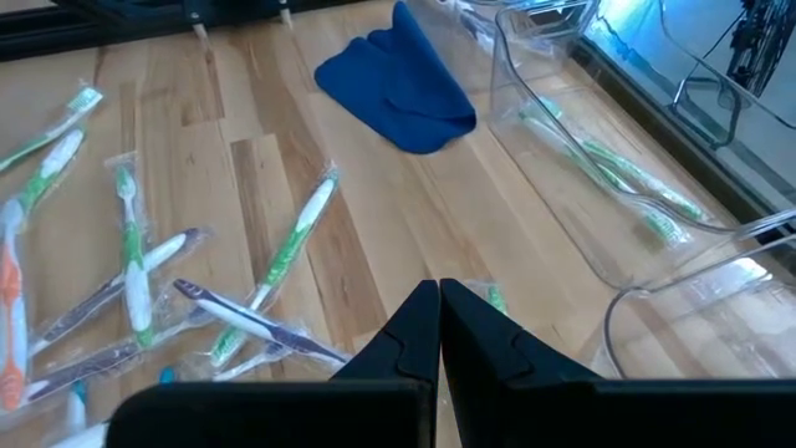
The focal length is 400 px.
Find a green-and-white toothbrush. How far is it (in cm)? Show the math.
Position in the image: (87, 100)
Opposite edges: (17, 161), (97, 90)
Apparent span = sqrt((97 - 17)**2 + (161 - 90)**2) = 107 px
Physical span ~ 9.9 cm
Distance from the camera = focal length * physical span / apparent span = 400 * 9.9 / 107 = 37.0 cm
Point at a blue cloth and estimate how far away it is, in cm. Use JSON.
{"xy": [388, 80], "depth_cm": 44.8}
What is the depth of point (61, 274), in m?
0.303
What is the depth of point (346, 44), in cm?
49.3
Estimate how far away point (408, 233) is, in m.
0.335
